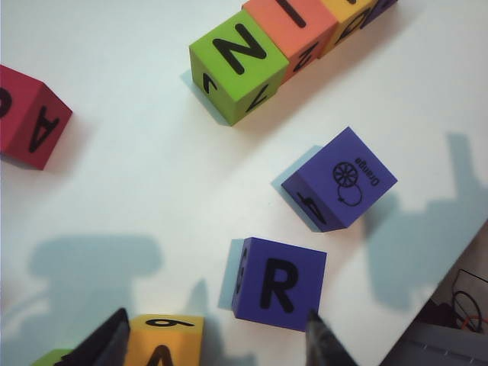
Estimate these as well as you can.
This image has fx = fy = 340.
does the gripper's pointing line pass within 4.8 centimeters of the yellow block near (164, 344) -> No.
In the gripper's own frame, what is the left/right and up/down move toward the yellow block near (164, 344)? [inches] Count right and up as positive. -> [-1.6, -4.0]
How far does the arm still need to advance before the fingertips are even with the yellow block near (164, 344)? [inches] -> 2.6
